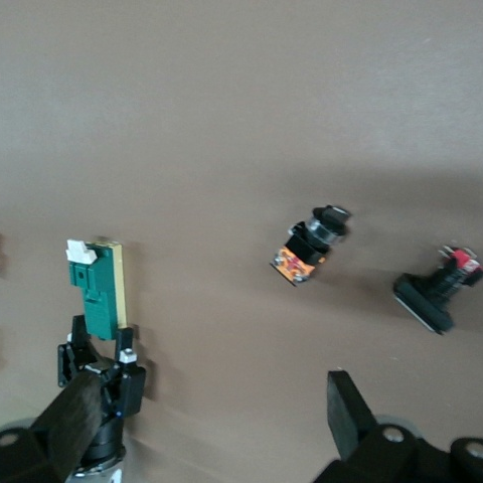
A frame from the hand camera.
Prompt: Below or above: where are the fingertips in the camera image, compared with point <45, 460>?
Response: above

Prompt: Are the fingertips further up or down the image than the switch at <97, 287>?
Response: down

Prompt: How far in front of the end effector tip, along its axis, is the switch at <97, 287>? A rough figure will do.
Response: 0.29 meters

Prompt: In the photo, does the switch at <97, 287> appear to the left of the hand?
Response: yes

